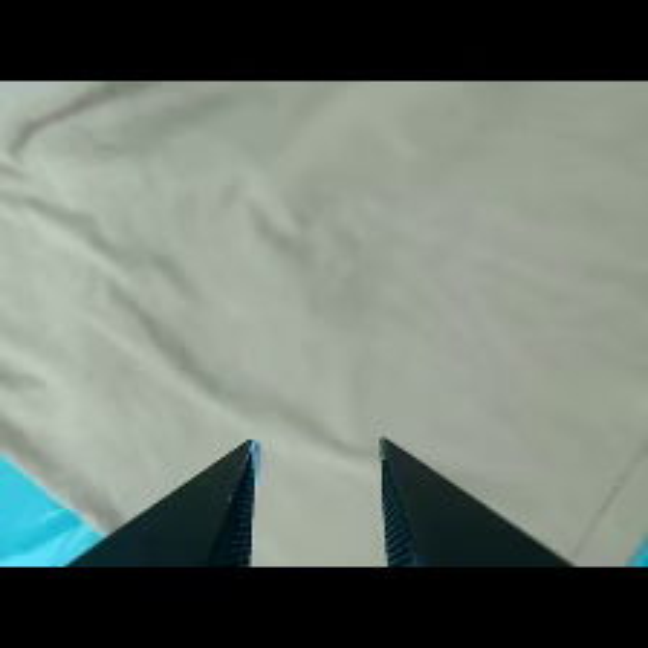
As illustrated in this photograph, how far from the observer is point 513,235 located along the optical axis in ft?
1.01

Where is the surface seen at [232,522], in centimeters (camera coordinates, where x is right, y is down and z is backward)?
(-1.0, 3.4, -13.8)

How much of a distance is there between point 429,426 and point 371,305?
6.9cm

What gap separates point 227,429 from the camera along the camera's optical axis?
395 millimetres

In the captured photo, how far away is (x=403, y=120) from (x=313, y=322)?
11.2 centimetres

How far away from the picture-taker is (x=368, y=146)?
33.0cm

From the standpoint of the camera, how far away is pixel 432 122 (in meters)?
0.31

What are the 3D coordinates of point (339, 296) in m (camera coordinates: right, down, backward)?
(0.031, -0.034, -0.352)

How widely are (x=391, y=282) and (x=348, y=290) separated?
0.080 feet

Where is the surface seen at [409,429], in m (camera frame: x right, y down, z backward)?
(0.067, 0.036, -0.346)

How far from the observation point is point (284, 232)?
359 millimetres

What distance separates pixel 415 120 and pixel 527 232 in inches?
3.00

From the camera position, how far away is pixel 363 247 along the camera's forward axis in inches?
13.42

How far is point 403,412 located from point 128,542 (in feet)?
0.82

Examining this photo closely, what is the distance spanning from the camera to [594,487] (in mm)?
308

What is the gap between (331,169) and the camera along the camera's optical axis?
34.0 cm

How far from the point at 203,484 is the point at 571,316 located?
0.23 m

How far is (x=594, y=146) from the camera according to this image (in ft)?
0.94
